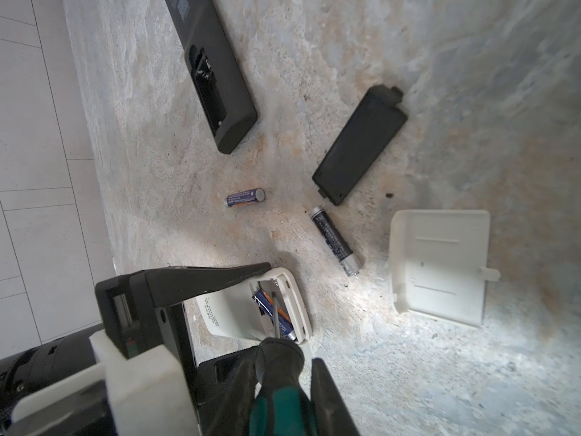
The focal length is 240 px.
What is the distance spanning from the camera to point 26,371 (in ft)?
0.397

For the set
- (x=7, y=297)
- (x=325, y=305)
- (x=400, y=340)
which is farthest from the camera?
(x=7, y=297)

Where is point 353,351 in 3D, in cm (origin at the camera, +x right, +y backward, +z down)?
(4.0, -15.4, 8.1)

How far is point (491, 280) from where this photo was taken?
102 mm

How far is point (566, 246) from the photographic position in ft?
0.297

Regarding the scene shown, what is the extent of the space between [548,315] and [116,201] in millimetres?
591

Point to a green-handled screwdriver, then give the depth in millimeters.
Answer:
[277,400], 65 millimeters

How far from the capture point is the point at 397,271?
0.126 m

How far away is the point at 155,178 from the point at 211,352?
0.224 m

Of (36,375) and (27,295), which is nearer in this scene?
(36,375)

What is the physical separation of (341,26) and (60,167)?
2.299 ft

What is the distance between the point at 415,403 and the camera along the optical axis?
132mm

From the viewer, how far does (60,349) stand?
0.131 m

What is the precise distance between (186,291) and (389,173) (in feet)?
0.422

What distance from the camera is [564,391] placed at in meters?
0.094

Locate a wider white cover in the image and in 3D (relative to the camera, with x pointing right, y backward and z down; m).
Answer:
(438, 264), at (0.068, -0.116, 0.021)

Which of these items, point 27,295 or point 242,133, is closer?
point 242,133

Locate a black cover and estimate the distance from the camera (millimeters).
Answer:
(359,145), 131 millimeters

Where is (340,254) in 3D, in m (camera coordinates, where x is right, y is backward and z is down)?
(0.028, -0.141, 0.020)

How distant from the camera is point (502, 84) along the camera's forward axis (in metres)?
0.097
